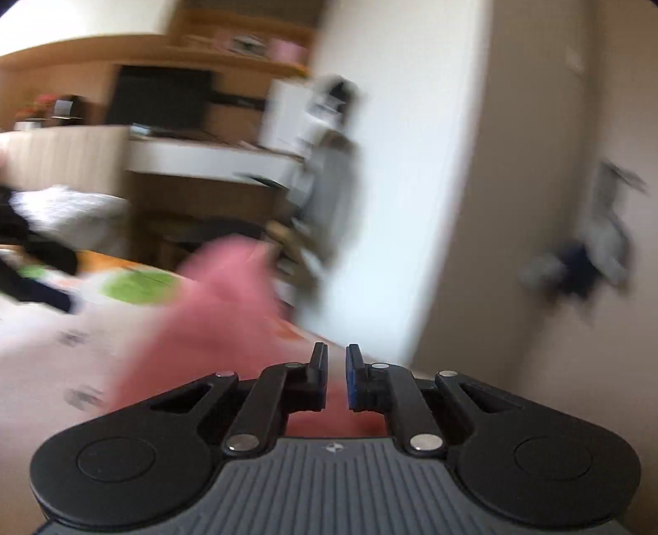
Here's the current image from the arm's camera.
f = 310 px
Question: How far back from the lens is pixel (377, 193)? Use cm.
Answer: Pixel (377, 193) sits 82.2 cm from the camera.

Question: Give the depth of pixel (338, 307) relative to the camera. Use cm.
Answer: Relative to the camera, pixel (338, 307) sits at a depth of 101.4 cm.

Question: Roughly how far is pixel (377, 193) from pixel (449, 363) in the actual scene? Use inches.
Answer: In the real scene, pixel (377, 193) and pixel (449, 363) are separated by 19.1 in, point to point.

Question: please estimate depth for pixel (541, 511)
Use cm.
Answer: From the viewpoint of this photo, pixel (541, 511) is 3.0 cm away.

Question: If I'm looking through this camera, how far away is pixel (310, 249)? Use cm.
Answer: Pixel (310, 249) appears at a camera distance of 129.2 cm.

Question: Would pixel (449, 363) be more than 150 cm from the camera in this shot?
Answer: No.

